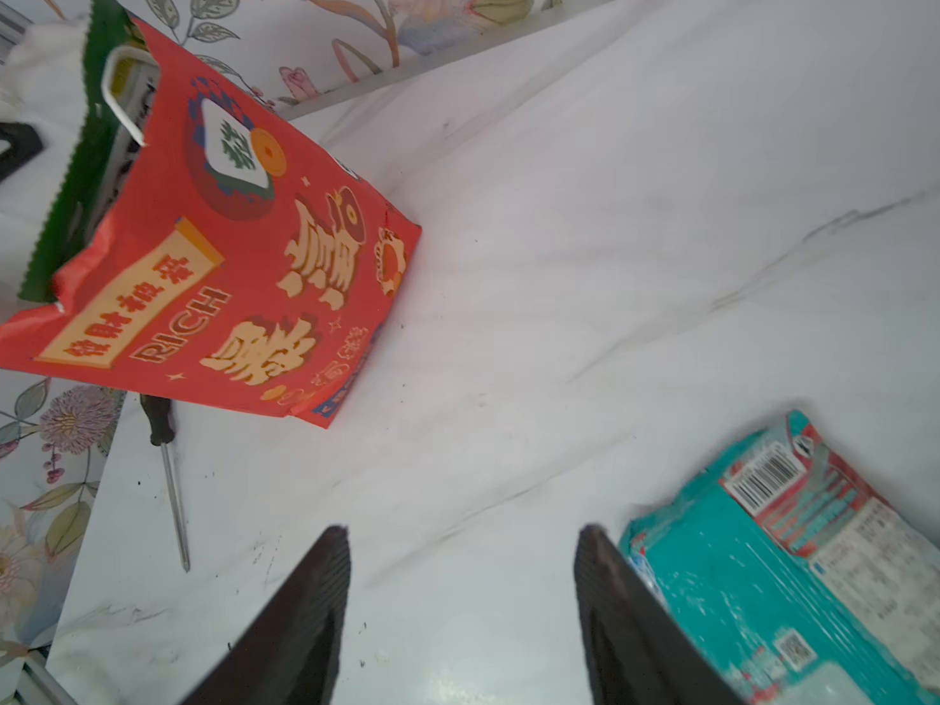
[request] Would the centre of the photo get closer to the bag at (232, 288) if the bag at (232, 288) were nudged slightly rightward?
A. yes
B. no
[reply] A
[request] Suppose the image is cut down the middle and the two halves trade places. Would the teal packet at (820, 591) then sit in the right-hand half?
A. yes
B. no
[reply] B
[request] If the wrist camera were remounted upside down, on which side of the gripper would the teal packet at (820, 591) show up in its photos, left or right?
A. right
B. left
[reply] B
